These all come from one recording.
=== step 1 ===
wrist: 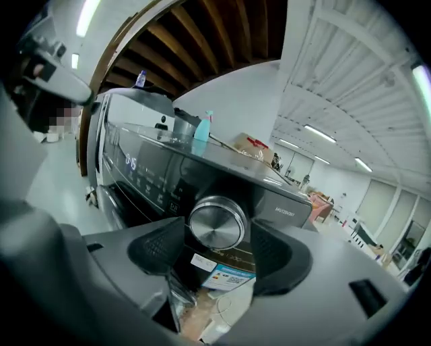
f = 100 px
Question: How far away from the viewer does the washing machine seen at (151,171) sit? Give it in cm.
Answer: roughly 13.7 centimeters

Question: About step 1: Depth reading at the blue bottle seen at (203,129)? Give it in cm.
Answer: roughly 55.2 centimeters

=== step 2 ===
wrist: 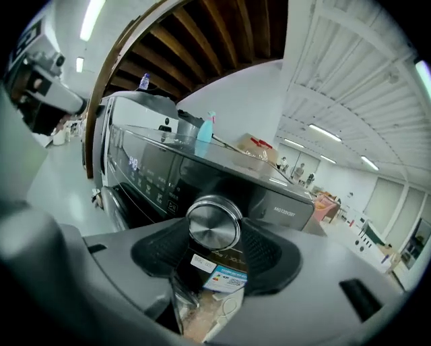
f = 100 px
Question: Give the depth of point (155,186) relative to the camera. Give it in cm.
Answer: roughly 14.0 centimeters

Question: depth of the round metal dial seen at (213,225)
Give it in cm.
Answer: roughly 9.3 centimeters

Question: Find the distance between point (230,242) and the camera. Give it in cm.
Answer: roughly 9.0 centimeters

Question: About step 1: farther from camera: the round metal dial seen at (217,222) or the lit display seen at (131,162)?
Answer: the lit display

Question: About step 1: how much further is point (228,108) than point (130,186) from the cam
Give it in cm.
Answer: roughly 130.5 centimeters

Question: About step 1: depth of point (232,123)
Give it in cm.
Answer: roughly 152.4 centimeters

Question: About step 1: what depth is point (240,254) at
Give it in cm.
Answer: roughly 11.5 centimeters

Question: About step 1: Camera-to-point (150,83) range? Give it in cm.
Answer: roughly 111.8 centimeters

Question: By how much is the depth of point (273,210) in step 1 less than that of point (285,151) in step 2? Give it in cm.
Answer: 535.2 centimeters

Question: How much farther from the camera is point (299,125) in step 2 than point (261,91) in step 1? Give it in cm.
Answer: 180.4 centimeters

